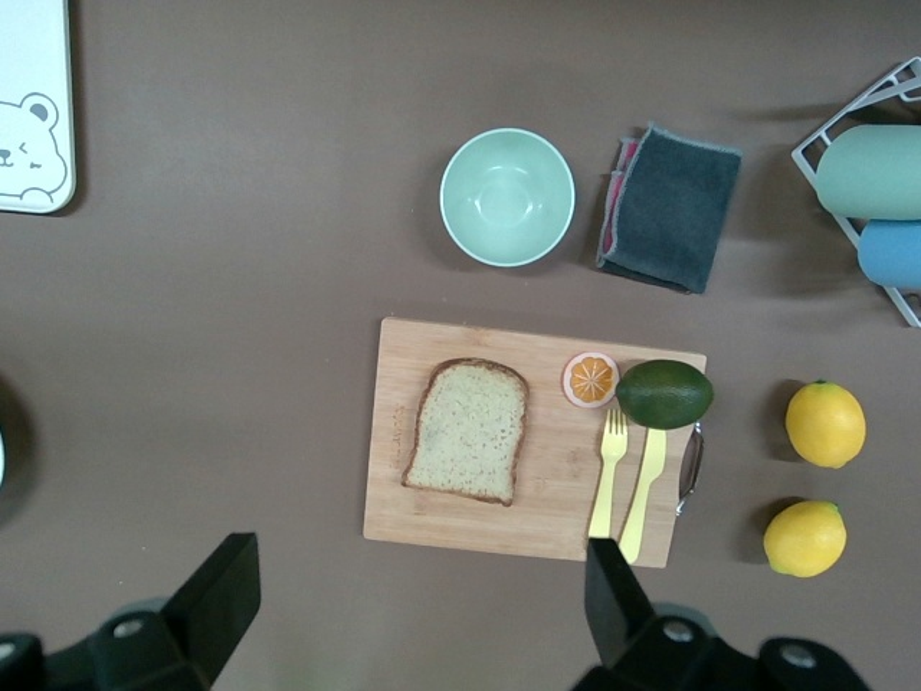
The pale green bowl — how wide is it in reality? 12.0cm, roughly.
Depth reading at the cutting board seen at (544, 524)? 58.9cm, roughly.
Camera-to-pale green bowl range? Its depth is about 52.6cm.
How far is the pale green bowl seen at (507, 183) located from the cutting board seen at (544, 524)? roughly 35.1cm
